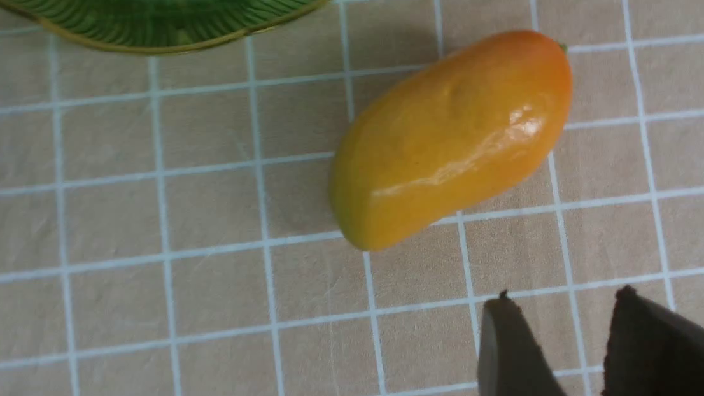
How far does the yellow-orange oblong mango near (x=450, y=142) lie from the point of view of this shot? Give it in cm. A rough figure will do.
About 23 cm.

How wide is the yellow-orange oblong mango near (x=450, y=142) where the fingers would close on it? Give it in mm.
About 61 mm.

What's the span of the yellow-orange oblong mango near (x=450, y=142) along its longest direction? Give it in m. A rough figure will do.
About 0.11 m.

